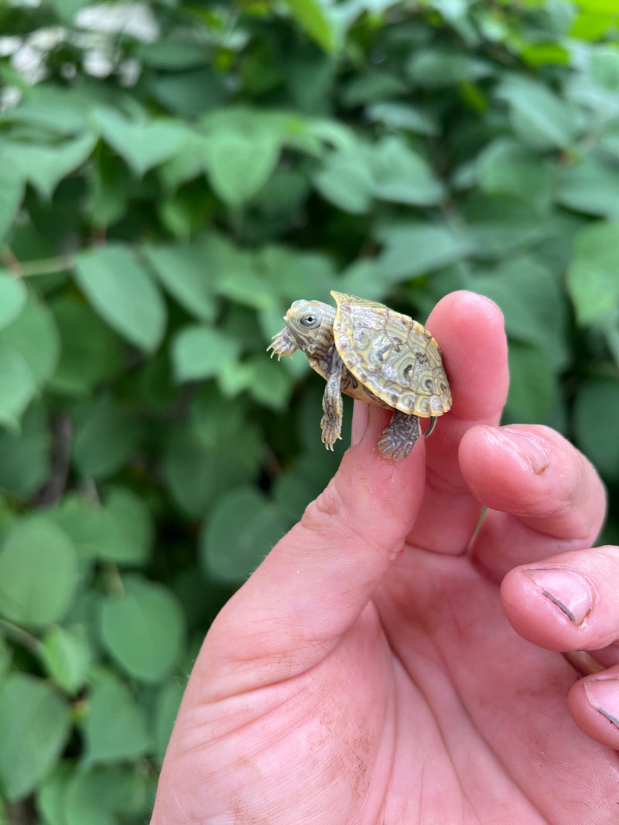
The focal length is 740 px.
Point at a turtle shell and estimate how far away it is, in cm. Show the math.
Position in the image: (391, 356)
Edge pixels: (331, 293), (445, 411)
Span in the image = √((445 - 331)² + (411 - 293)²) = 164 px
Actual span ≈ 2.7 cm
Distance = focal length × actual span / span in the image = 740 × 2.7 / 164 = 12.2 cm
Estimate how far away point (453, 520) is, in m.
0.136
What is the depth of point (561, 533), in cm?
12.8
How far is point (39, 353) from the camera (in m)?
0.149
